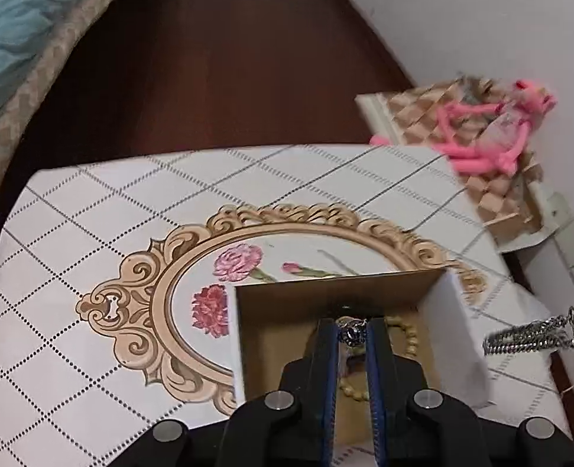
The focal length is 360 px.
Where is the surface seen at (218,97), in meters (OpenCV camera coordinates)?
(-0.250, -0.466, 1.187)

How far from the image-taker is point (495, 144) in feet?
2.324

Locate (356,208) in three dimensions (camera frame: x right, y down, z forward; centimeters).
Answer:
(7.6, -2.7, 38.9)

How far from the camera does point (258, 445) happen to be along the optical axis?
0.222ft

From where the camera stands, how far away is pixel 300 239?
360 millimetres

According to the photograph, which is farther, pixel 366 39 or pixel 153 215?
pixel 366 39

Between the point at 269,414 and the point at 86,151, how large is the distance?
3.772ft

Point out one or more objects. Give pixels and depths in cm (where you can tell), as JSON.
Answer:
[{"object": "silver chain", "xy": [529, 335]}, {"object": "cream bead bracelet", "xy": [408, 332]}, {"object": "open cardboard box", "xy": [258, 341], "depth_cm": 29.6}, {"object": "round patterned table", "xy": [110, 247], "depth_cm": 33.4}, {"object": "dark stone", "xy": [352, 332]}]

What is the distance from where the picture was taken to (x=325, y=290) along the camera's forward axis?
274 millimetres

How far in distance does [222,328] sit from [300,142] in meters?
0.881

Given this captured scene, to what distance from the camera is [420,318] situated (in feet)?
1.038

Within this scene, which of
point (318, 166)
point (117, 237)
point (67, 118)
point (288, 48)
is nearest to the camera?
point (117, 237)

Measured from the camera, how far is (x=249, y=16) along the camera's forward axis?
5.241 ft

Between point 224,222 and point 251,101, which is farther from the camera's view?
point 251,101

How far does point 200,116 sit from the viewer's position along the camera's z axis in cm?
112.1

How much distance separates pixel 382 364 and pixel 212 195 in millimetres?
317

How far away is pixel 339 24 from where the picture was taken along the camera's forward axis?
1.652 metres

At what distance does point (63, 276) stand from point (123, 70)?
1237 mm
